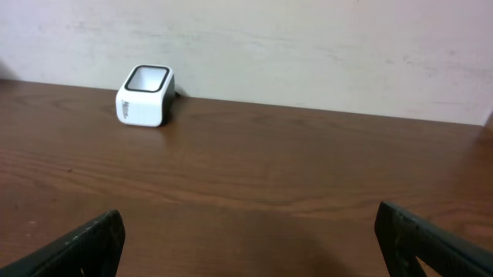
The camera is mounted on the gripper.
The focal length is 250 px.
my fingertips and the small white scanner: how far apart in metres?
0.424
